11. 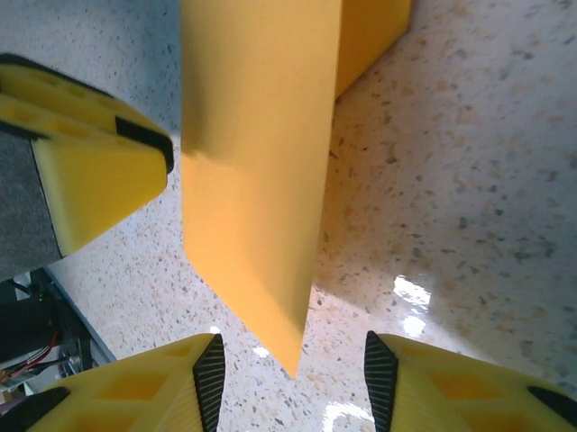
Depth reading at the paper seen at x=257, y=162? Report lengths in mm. About 108 mm.
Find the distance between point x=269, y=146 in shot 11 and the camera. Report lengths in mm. About 101 mm.
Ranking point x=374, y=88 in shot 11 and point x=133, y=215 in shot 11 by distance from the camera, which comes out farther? Point x=133, y=215 in shot 11.
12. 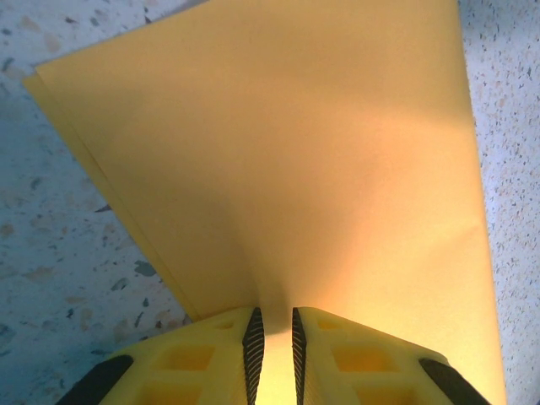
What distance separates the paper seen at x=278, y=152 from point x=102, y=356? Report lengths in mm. About 62 mm.
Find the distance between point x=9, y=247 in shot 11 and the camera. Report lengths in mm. About 98 mm.
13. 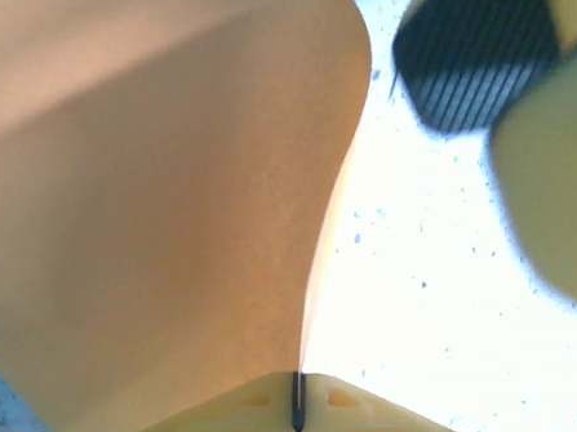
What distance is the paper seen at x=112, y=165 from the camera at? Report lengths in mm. About 99 mm.
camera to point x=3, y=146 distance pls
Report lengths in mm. About 90 mm.
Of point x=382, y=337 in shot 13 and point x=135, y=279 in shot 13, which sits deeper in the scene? Point x=382, y=337 in shot 13.
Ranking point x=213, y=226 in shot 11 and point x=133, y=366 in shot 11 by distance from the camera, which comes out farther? Point x=213, y=226 in shot 11.
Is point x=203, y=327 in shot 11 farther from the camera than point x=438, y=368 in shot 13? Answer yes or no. Yes.
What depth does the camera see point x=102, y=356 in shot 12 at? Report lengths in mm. About 71 mm.
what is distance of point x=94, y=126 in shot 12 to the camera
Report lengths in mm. About 61 mm.
